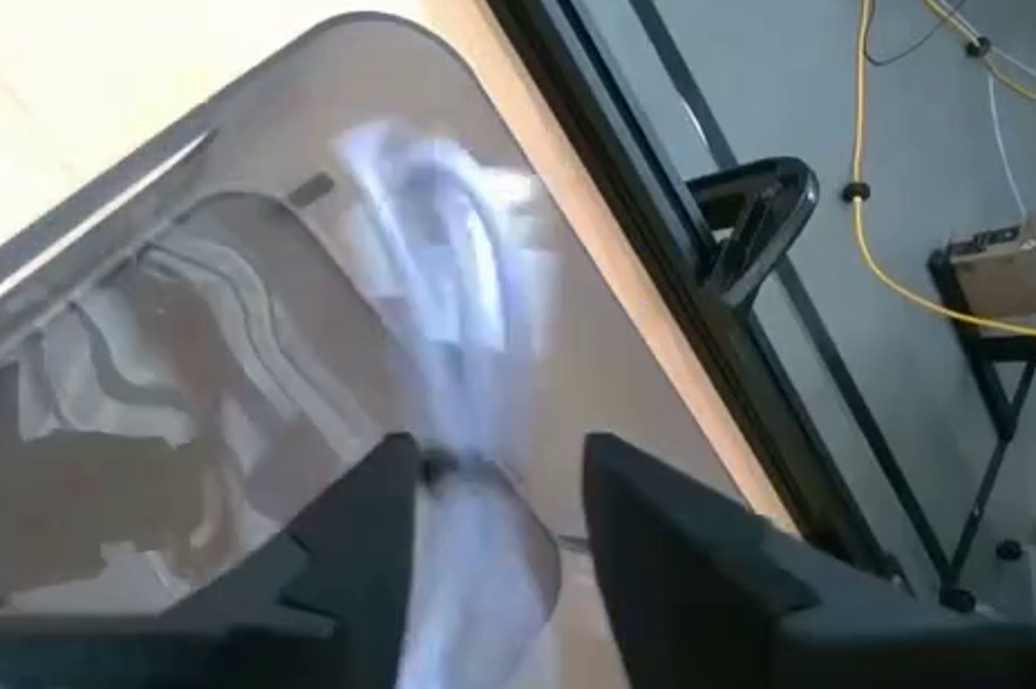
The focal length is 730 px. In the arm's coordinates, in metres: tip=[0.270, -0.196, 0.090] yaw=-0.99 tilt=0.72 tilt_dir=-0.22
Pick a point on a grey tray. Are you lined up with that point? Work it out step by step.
Grey tray: at (133, 428)
Going straight down, the gripper lands at: (261, 469)
Gap right in the image ≈ -0.034 m
Gap up in the image ≈ 0.010 m
Image right, in the arm's axes = (cos(yaw), sin(yaw)) = (cos(-0.99), sin(-0.99)) = (0.549, -0.836)
Image up, in the arm's axes = (-sin(yaw), cos(yaw)) = (0.836, 0.549)
Move = gap right × image right + gap up × image up = -0.034 × (0.549, -0.836) + 0.010 × (0.836, 0.549) = (-0.010, 0.034) m
Target = tip + move = (0.270, -0.196) + (-0.010, 0.034) = (0.260, -0.162) m
Length of the move = √((-0.010)² + 0.034²) = 0.035 m
Lined up (within 0.02 m)? 0.035 ≥ 0.02, so no
